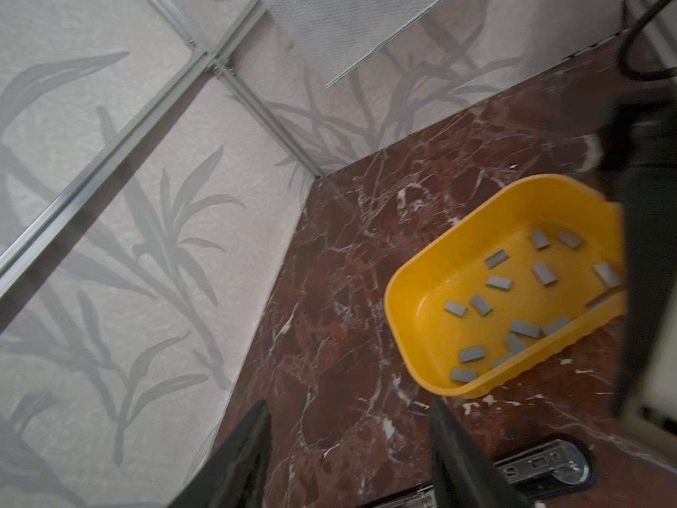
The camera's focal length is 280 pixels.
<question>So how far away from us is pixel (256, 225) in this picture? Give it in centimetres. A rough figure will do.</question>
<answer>74</answer>
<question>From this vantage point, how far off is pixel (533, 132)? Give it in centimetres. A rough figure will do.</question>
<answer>43</answer>
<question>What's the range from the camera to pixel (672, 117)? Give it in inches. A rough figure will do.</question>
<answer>3</answer>
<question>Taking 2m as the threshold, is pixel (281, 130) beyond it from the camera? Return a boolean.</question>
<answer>False</answer>
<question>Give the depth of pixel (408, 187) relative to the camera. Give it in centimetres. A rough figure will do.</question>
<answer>57</answer>
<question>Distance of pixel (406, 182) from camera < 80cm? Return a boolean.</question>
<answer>True</answer>
